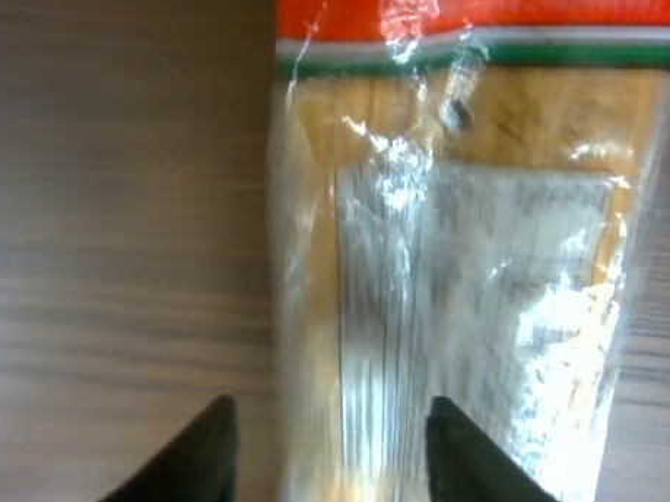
Query: Looking at this photo, would you say the spot at pixel <137, 247> is nearer to the camera than the spot at pixel <83, 482>?
Result: yep
Query: Work out how far the pasta packet seen at <464, 279> is from the spot at pixel <450, 120>. No need to be exact.
Result: They're about 41mm apart.
Query: Say whether the spot at pixel <43, 89> sits closer to the lens than the spot at pixel <145, 283> does.
Result: yep
